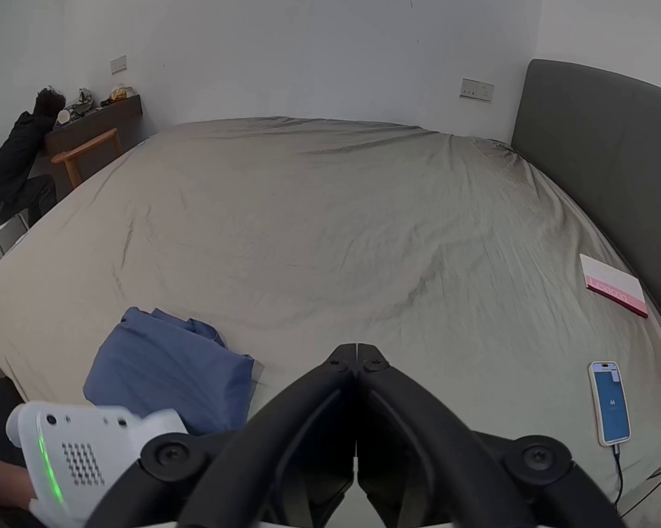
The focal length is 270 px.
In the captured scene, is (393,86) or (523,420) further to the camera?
(393,86)

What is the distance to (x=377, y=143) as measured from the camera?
96.4 cm

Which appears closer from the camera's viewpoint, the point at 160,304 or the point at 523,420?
the point at 523,420

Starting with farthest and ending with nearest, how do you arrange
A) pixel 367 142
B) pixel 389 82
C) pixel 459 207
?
pixel 389 82 → pixel 367 142 → pixel 459 207

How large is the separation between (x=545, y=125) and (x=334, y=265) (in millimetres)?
1114

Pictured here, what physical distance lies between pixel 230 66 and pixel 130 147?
1045 millimetres

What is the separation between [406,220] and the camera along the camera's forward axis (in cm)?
58.7

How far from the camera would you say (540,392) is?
0.916 feet

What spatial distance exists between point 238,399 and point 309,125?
3.892ft

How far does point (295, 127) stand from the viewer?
3.709 feet

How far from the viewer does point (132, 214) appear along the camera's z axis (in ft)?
2.02

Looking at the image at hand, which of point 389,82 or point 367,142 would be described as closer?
point 367,142

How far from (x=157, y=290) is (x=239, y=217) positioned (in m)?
0.25

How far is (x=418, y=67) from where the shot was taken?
0.99 metres

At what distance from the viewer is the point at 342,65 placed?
1044 millimetres

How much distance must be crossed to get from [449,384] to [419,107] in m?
1.28

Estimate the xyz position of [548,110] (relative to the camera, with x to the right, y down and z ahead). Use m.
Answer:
(0.917, -0.635, 0.735)

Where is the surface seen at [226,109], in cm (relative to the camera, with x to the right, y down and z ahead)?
(-60.8, -84.4, 126.8)

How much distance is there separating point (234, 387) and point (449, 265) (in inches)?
16.47

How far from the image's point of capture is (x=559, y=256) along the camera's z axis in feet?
1.58

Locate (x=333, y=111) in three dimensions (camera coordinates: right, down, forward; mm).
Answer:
(-1, -777, 1214)

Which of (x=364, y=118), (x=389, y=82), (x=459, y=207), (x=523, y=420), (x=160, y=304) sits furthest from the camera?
(x=364, y=118)

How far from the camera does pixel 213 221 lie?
0.59 metres
